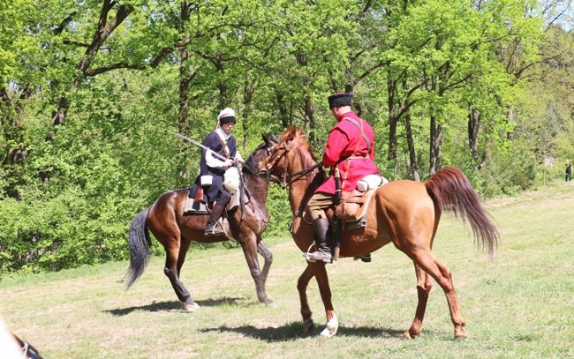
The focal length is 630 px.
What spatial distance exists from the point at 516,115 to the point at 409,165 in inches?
602

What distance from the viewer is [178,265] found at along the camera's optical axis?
40.0 ft

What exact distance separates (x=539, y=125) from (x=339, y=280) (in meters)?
46.2

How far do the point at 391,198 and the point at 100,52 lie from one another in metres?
22.5

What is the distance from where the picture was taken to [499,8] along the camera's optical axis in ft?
121

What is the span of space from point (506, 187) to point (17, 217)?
28.5 metres

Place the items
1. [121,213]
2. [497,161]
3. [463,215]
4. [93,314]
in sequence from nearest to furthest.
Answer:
1. [463,215]
2. [93,314]
3. [121,213]
4. [497,161]

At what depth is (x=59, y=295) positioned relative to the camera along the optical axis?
15.5 metres

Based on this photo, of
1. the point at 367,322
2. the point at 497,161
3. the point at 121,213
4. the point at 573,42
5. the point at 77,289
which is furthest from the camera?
the point at 573,42

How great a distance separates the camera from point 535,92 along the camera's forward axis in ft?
203

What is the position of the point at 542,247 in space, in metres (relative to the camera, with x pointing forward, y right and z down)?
(15.66, 6.33, 1.68)

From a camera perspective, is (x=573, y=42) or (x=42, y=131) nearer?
(x=42, y=131)

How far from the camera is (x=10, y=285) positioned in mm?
18969

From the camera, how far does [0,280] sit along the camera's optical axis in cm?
2016

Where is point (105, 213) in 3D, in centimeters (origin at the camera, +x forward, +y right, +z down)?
(2214, -635, 121)

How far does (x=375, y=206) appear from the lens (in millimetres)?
7430

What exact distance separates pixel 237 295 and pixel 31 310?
433cm

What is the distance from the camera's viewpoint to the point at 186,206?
38.5ft

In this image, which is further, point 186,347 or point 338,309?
point 338,309

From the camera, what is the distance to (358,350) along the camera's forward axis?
6.86m

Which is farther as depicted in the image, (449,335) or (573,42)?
(573,42)

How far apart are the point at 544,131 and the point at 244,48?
37.2 m

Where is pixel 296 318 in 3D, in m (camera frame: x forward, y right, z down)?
(9.52, 0.14, 2.10)
